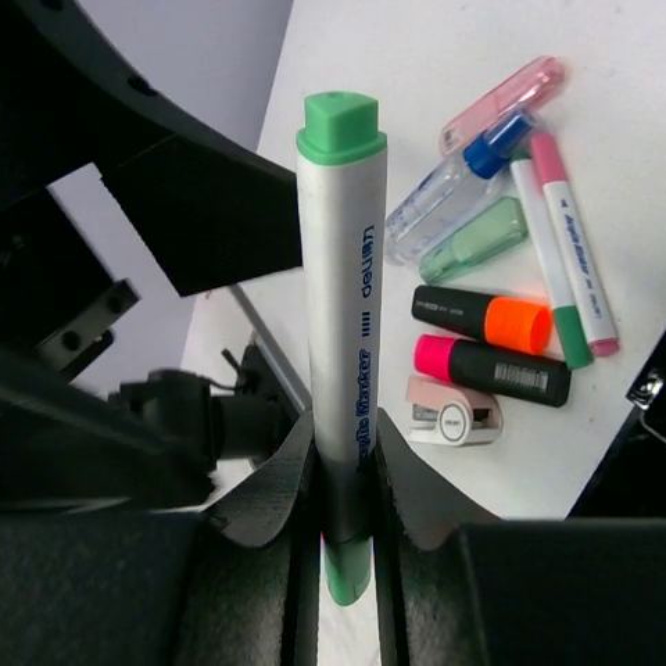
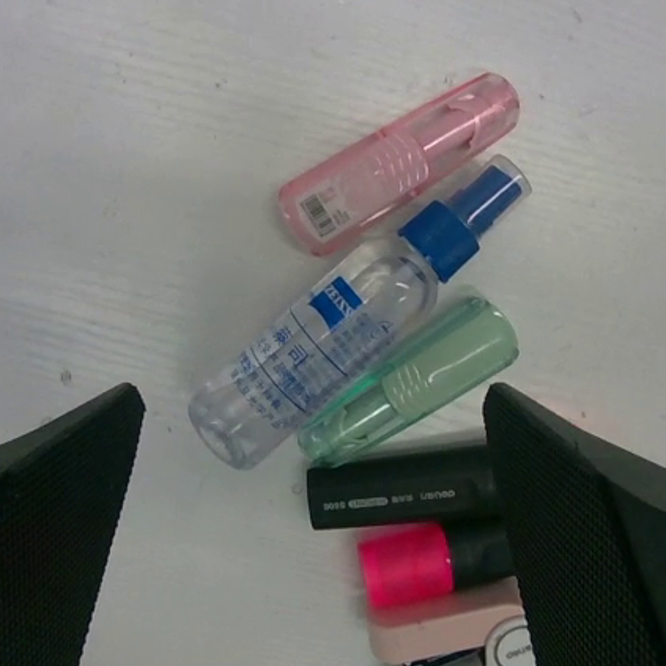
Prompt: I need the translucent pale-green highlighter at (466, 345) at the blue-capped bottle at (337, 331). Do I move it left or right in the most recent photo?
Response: left

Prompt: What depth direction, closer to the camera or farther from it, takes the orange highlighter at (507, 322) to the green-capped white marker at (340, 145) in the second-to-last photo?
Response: closer

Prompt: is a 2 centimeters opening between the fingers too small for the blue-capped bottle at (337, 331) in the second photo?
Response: yes

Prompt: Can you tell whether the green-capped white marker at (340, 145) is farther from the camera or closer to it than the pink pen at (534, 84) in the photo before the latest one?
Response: closer

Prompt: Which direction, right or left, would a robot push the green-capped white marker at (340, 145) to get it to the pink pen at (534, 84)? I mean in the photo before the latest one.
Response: right

